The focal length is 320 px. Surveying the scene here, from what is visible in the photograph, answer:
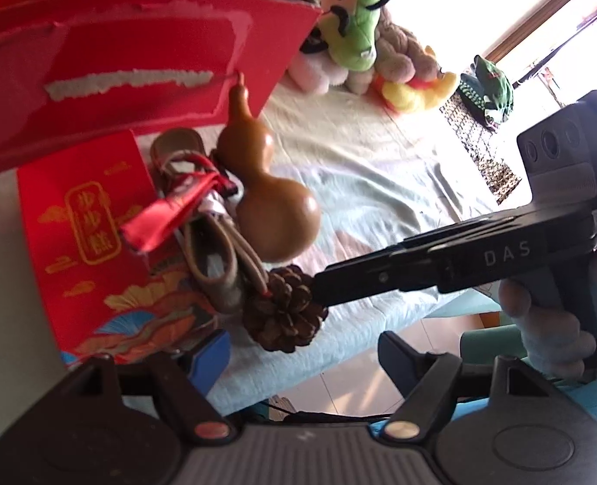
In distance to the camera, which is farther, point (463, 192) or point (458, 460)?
point (463, 192)

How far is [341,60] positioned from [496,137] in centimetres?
115.9

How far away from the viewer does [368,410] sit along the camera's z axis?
3.633 feet

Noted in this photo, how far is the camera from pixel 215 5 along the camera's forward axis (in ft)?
0.51

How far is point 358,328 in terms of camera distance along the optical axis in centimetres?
24.1

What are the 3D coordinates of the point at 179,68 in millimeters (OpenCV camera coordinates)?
(-82, -121, 190)

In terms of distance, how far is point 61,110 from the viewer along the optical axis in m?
0.16

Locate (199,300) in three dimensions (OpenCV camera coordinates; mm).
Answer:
(-50, 29, 156)

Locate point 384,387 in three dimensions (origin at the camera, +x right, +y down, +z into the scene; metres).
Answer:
(0.345, 0.581, 1.180)

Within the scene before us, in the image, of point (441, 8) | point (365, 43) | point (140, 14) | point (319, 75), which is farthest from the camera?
point (441, 8)

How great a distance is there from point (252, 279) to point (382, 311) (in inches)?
5.38

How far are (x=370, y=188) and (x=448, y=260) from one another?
21.8 cm

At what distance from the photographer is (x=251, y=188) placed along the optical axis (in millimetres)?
203

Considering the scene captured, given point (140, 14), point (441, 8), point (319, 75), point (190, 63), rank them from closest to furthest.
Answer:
point (140, 14), point (190, 63), point (319, 75), point (441, 8)

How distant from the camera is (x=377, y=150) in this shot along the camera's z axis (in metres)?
0.37

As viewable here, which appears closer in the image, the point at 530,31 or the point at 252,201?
the point at 252,201

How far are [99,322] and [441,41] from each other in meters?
1.40

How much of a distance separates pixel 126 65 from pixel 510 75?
1809mm

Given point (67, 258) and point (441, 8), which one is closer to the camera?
point (67, 258)

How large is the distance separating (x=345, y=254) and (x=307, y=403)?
36.14 inches

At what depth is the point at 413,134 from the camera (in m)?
0.44

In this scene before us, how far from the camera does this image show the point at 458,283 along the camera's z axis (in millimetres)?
123

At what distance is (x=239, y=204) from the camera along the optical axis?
0.671 ft
